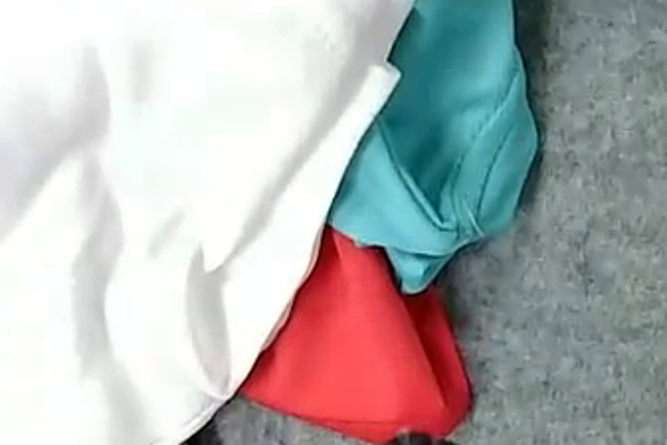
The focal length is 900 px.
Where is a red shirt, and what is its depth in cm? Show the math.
Pixel: (363, 353)
Opposite edges: (336, 432), (410, 294)
Apparent size = √((410 - 336)² + (432 - 294)²) = 157 px
Physical size ≈ 4.5 cm
Distance = focal length × physical size / apparent size = 900 × 4.5 / 157 = 25.8 cm
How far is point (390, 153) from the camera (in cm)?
21.6
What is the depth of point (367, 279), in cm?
24.4
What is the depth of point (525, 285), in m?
0.269
